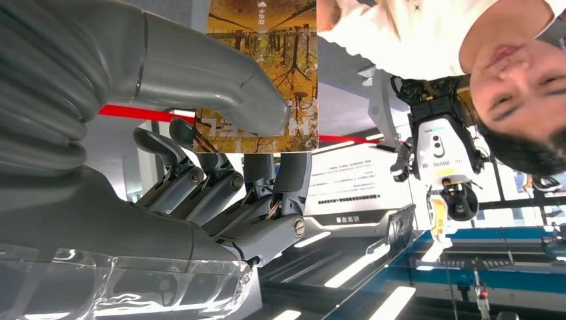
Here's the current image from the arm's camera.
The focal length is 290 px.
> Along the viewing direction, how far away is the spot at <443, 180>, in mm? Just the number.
1675
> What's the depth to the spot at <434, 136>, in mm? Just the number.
1643
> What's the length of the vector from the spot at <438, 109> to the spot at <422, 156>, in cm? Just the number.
28.1
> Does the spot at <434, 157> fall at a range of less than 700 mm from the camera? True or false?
False.
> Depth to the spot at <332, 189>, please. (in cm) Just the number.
756.4
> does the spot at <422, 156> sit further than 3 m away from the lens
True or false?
False.
